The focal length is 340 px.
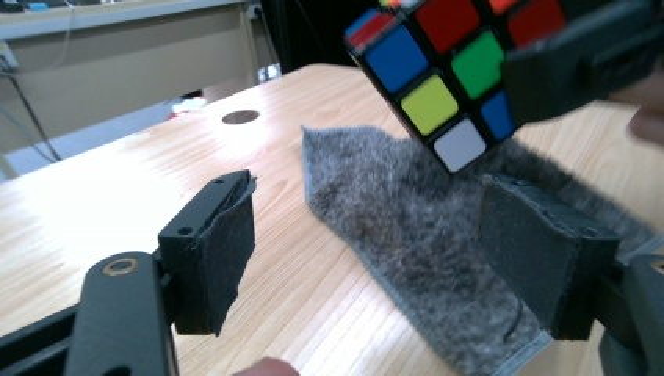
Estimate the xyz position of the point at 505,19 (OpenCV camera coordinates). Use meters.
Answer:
(0.059, -0.057, 0.115)

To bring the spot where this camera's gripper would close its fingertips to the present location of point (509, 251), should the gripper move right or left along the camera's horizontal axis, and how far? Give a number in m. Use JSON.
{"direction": "right", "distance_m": 0.036}

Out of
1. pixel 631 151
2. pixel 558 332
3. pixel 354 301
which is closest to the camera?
pixel 558 332

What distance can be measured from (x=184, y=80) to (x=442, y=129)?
170.3cm

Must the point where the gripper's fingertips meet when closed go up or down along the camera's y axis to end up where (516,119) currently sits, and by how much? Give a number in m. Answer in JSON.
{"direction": "up", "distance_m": 0.027}

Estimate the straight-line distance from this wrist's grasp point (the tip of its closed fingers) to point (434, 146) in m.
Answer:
0.038

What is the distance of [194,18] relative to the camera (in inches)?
59.98

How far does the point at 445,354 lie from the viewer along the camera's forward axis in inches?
6.53

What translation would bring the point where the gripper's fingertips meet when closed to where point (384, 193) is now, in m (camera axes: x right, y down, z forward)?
(0.024, 0.001, 0.106)

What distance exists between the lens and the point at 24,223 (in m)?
0.283

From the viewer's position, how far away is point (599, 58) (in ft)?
0.330

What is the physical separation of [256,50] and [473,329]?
1.879m

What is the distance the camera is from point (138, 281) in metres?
0.064

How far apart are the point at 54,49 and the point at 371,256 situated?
4.829 ft

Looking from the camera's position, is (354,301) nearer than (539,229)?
No

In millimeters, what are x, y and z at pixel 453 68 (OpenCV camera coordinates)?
(42, -42, 118)

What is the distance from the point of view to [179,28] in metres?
1.488

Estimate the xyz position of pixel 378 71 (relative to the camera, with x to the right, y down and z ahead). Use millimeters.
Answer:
(16, -40, 117)

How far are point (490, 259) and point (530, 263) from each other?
0.017 meters

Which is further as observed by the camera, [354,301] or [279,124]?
[279,124]

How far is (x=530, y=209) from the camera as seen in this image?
0.079m

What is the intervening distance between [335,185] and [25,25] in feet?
4.597

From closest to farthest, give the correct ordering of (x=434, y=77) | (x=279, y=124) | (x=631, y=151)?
(x=434, y=77) → (x=631, y=151) → (x=279, y=124)

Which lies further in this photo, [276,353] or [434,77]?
[276,353]

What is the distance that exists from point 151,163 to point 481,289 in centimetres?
33.1

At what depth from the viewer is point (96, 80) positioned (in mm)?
1305

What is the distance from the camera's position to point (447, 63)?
0.384 ft
